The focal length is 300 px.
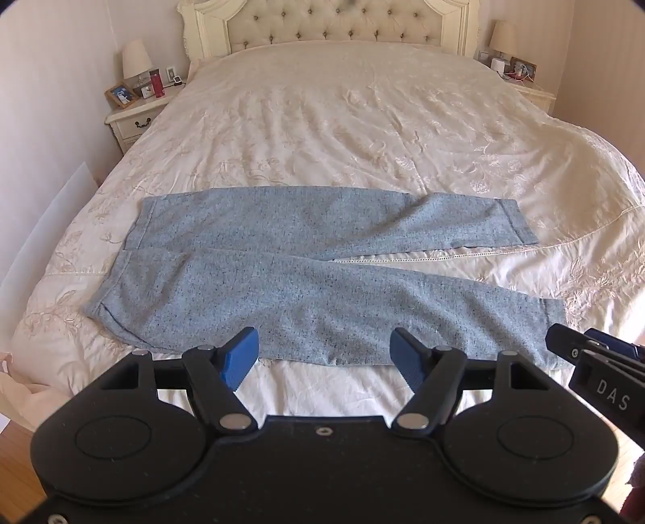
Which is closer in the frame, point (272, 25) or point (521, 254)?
point (521, 254)

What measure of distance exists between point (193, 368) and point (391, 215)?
53.6 cm

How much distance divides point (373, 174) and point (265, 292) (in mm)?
376

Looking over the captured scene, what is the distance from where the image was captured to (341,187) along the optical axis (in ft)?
2.056

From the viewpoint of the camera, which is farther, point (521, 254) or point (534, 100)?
point (534, 100)

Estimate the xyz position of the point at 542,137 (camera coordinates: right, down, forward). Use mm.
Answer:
(723, -427, 748)

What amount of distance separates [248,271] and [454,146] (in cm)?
65.7

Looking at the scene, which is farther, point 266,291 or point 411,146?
point 411,146

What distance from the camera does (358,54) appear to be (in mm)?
1291

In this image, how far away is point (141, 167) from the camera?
0.738 m

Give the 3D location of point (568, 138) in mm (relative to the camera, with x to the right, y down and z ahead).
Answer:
(766, -398, 657)

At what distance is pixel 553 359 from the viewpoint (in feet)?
1.199

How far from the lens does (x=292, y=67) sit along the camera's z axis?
1.235 metres

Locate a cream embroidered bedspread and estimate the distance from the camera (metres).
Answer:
(343, 120), 0.853 metres

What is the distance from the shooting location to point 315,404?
1.180ft

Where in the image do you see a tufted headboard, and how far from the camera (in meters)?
(322, 24), 1.395 meters

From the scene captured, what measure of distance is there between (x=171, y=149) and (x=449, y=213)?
80.9 cm

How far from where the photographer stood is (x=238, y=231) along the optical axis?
21.91 inches

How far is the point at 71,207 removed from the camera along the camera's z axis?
3.787 ft
